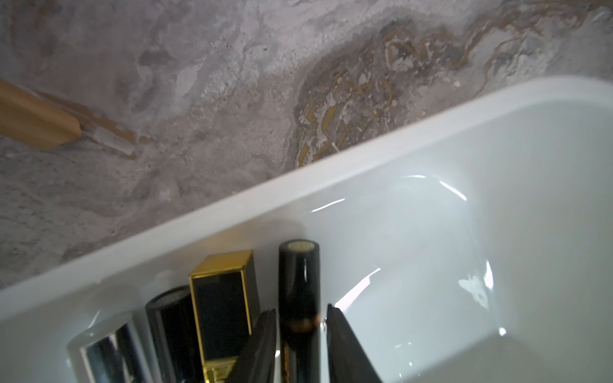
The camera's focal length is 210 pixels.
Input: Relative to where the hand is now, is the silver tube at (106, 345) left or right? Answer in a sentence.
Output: Relative to my fingers, the silver tube at (106, 345) is on my left.
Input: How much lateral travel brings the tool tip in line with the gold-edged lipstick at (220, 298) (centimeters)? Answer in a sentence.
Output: Measured sideways from the fingers, the position of the gold-edged lipstick at (220, 298) is 3.3 centimeters to the left.
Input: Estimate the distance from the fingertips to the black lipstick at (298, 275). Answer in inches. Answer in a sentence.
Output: The black lipstick at (298, 275) lies roughly 0.8 inches from the fingertips.
